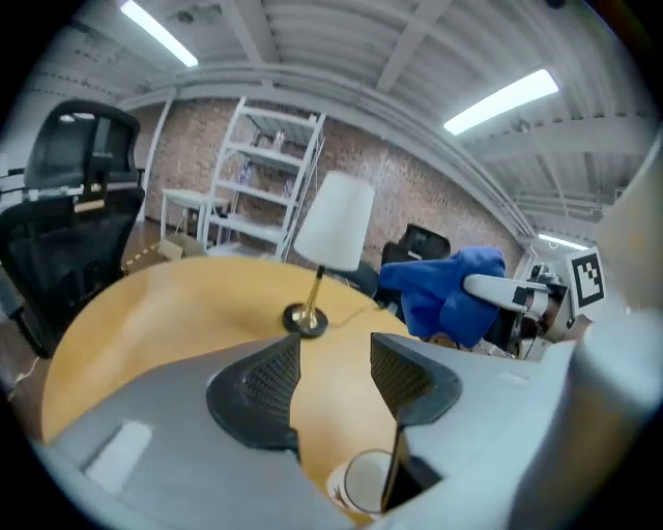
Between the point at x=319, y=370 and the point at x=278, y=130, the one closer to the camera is the point at x=319, y=370.
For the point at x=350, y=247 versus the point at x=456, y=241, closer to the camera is the point at x=350, y=247.
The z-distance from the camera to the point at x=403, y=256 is 0.92m.
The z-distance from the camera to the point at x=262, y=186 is 1.93m.
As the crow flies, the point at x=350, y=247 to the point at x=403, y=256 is 0.73m.
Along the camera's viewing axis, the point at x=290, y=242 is 2.21m out.
